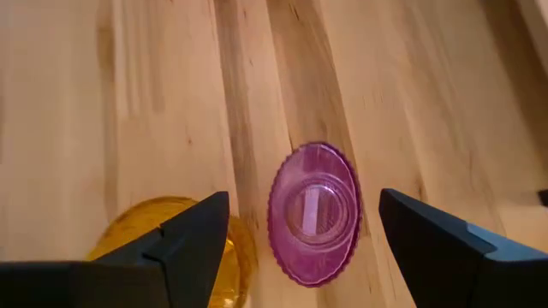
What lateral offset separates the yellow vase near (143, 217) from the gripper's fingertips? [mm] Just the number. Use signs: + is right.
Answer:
-73
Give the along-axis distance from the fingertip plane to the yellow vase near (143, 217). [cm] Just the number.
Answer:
1.3
